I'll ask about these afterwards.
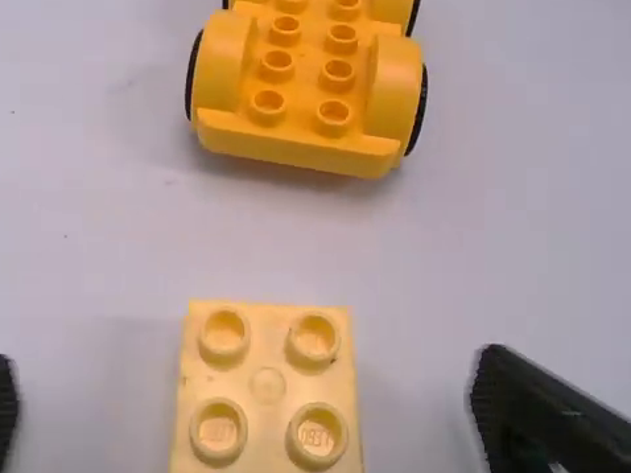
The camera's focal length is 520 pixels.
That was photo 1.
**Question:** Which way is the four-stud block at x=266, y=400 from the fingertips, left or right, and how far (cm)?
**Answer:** right by 0.4

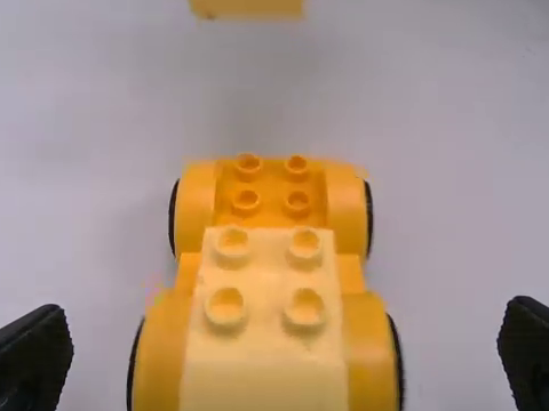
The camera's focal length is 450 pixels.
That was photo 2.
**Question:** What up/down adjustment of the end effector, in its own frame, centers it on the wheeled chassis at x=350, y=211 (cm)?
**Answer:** up by 0.4

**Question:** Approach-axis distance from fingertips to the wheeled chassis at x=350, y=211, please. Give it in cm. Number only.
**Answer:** 3.9

